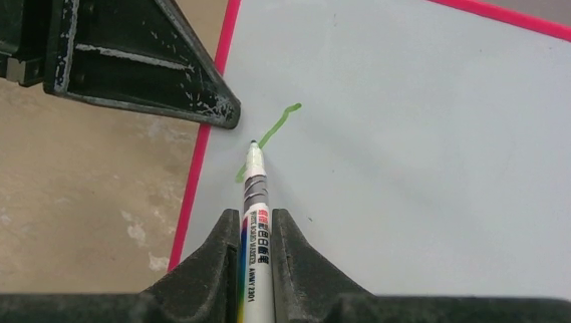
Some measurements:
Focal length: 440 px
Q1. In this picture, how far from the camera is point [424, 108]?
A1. 221 mm

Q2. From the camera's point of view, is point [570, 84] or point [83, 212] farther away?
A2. Point [83, 212]

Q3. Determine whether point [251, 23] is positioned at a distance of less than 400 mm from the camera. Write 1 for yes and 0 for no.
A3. 1

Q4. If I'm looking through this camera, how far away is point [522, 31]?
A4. 210 mm

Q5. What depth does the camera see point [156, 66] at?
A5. 200 mm

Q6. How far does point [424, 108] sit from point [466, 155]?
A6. 33 mm

